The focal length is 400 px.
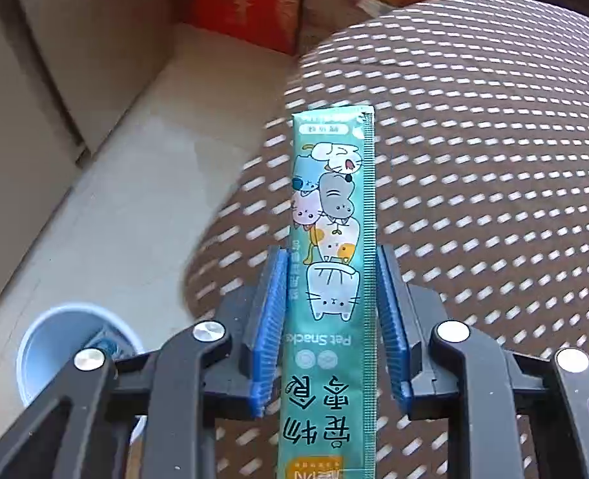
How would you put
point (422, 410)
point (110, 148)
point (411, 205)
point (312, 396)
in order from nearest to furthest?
point (422, 410) < point (312, 396) < point (411, 205) < point (110, 148)

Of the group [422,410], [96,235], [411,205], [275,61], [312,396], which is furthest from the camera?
[275,61]

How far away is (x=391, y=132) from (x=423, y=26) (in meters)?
0.104

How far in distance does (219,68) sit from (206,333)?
1.209 m

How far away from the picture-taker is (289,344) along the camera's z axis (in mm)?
115

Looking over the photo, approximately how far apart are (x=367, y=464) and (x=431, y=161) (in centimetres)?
14.6

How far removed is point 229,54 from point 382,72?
110.4cm

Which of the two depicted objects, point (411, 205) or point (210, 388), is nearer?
point (210, 388)

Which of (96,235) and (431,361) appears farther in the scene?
(96,235)

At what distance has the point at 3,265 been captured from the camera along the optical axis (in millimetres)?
758

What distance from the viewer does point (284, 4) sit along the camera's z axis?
100.2 cm

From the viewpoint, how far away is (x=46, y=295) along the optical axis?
0.831 m

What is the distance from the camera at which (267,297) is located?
97mm

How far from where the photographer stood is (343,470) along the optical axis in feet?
0.347

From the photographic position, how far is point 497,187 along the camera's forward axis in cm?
18.8

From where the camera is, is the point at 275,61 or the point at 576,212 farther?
the point at 275,61

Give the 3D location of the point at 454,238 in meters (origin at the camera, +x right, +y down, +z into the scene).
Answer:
(0.074, 0.002, 0.175)

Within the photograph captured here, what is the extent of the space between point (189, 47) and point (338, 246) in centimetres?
126.6

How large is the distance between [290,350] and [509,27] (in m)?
0.291

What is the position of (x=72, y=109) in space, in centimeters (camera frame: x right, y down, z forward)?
(-52.9, -27.4, 79.5)

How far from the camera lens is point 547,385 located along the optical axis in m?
0.065

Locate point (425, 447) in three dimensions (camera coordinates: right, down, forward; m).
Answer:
(0.049, 0.086, 0.139)

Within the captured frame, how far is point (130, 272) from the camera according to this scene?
0.883 metres
